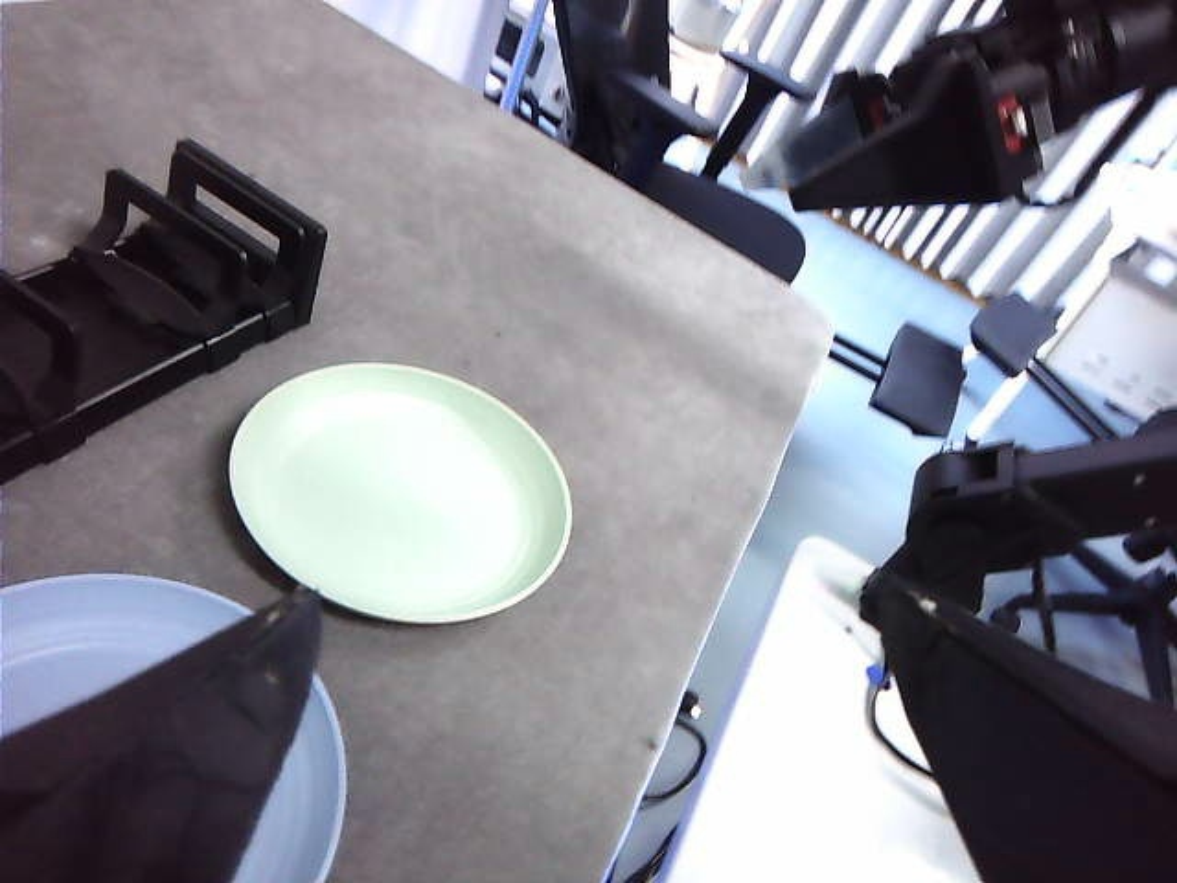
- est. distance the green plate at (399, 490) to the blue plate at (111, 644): 17.8 cm.
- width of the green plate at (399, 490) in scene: 20.0 cm.
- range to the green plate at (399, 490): 51.6 cm.
